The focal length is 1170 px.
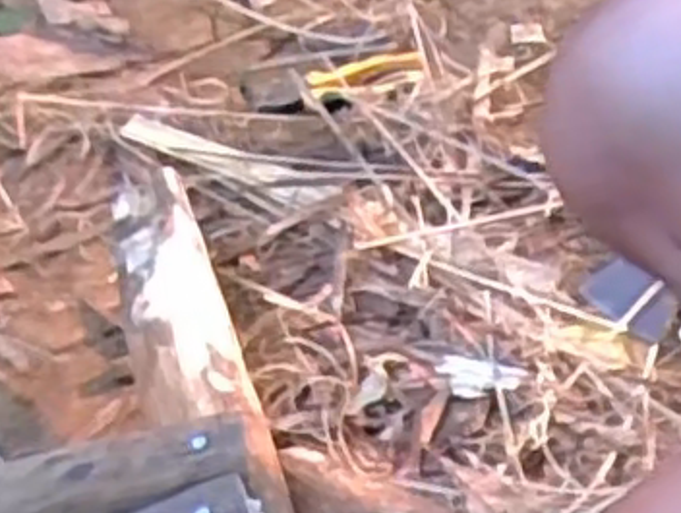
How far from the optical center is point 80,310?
89.4 cm

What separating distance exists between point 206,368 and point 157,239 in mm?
121

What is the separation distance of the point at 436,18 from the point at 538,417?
48.9 centimetres

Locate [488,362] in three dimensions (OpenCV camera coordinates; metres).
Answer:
(0.097, 0.070, 0.775)

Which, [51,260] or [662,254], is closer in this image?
[662,254]

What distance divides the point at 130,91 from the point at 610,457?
55.8 centimetres

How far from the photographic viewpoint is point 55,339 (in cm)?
87.7

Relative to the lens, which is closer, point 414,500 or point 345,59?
point 414,500

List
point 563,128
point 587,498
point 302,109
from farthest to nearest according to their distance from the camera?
point 302,109 > point 587,498 > point 563,128

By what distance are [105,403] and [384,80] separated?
371 millimetres

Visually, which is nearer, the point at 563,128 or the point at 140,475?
the point at 563,128

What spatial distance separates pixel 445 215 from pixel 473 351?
0.139 metres

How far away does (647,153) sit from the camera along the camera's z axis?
40.4 centimetres

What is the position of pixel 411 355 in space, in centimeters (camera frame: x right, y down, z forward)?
(4.7, 6.6, 78.9)

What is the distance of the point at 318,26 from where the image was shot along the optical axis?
1.116m

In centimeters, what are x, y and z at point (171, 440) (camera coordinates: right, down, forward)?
(-8.7, 9.4, 60.8)

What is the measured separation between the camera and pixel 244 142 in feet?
3.293

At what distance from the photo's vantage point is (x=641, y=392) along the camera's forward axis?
0.768 metres

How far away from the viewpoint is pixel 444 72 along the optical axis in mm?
992

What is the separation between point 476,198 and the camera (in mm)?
903

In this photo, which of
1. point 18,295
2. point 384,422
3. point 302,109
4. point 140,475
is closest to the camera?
point 140,475

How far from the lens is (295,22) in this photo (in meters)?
1.139

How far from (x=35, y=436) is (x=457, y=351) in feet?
0.972
